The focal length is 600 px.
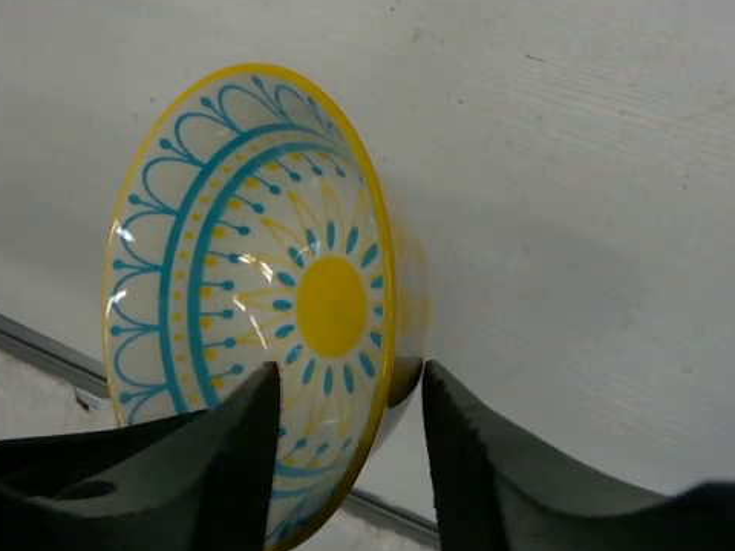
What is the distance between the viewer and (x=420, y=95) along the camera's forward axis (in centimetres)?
32.5

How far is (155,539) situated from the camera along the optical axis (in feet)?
0.180

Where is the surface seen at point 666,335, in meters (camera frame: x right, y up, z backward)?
(0.156, -0.031, -0.313)

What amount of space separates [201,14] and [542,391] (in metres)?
0.292

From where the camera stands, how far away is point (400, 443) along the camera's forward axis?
0.366 m

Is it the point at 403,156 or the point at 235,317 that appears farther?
the point at 403,156

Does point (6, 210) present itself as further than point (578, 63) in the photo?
Yes

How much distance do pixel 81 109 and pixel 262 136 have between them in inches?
10.63

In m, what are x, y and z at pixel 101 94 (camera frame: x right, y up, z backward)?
(-0.169, 0.115, -0.379)

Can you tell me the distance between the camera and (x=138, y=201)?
183mm

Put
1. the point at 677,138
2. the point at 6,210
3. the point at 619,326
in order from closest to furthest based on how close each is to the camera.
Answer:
the point at 677,138, the point at 619,326, the point at 6,210

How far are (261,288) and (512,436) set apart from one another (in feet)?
0.386

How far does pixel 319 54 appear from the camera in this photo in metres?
0.336

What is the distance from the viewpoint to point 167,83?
36.5 centimetres

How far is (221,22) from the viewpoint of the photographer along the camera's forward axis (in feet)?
1.142

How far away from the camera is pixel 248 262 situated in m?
0.194

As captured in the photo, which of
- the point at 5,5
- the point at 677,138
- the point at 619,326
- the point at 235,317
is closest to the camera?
the point at 235,317

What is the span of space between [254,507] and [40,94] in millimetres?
384

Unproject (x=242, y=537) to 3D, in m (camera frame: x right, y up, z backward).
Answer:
(-0.019, -0.040, -0.090)

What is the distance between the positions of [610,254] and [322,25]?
19.8 cm

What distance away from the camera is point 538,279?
32.6 cm

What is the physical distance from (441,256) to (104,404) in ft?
0.865

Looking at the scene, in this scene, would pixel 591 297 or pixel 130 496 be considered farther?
pixel 591 297
